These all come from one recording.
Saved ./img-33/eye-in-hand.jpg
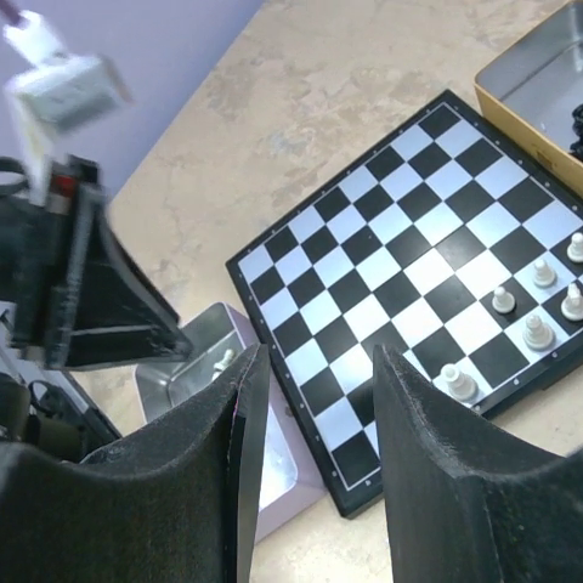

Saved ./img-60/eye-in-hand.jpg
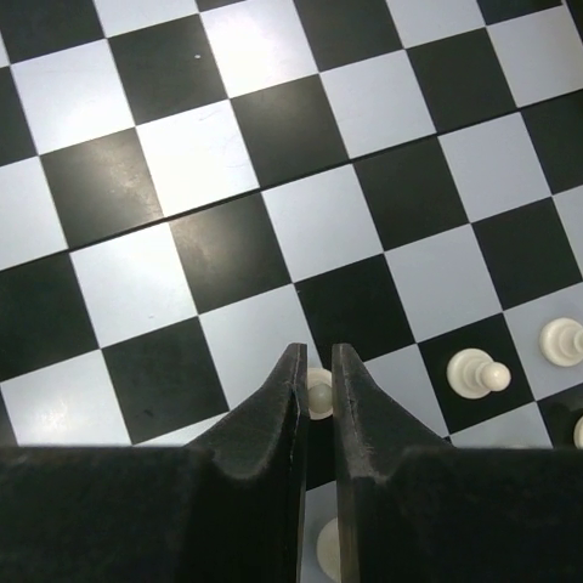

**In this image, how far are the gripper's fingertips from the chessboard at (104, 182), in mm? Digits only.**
88

